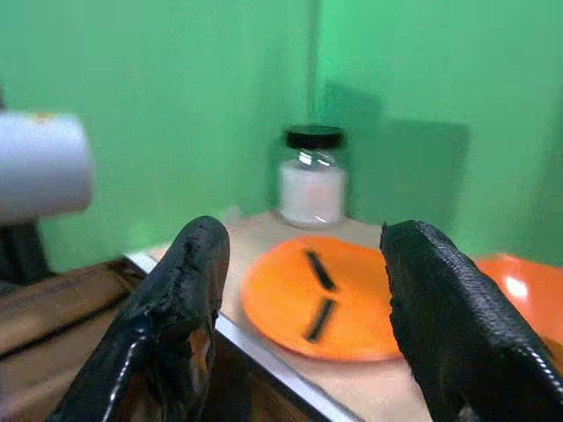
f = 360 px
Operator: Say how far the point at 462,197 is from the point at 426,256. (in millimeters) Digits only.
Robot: 477
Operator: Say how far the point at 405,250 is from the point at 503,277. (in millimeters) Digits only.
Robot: 364
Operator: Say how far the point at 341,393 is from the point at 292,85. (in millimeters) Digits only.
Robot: 496
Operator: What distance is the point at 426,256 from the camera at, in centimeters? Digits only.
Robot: 8
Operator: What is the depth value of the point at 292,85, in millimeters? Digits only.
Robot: 626
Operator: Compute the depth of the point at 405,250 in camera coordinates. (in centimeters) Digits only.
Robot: 9
